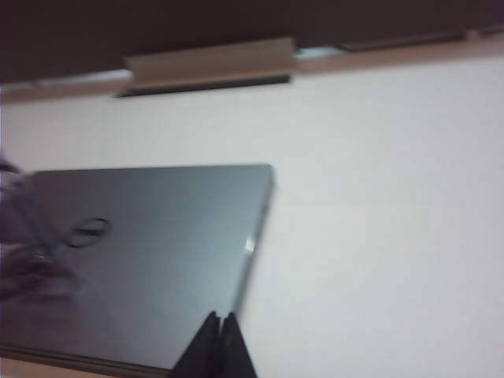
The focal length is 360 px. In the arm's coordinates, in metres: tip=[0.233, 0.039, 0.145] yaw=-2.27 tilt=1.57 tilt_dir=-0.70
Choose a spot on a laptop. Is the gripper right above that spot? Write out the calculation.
Laptop: at (157, 251)
Where the gripper would land: below the image
Offset right in the image: about -0.096 m
Offset up in the image: about 0.167 m
Image right, in the arm's axes = (cos(yaw), sin(yaw)) = (cos(-2.27), sin(-2.27)) = (-0.644, -0.765)
Image up, in the arm's axes = (-sin(yaw), cos(yaw)) = (0.765, -0.644)
Move = offset right * image right + offset up * image up = -0.096 * (-0.644, -0.765) + 0.167 * (0.765, -0.644) = (0.190, -0.034) m
Goal = tip + move = (0.233, 0.039) + (0.190, -0.034) = (0.423, 0.005) m
Distance to move = sqrt(0.190^2 + (-0.034)^2) = 0.193 m
Lined up (within 0.02 m)? 0.193 >= 0.02, so no
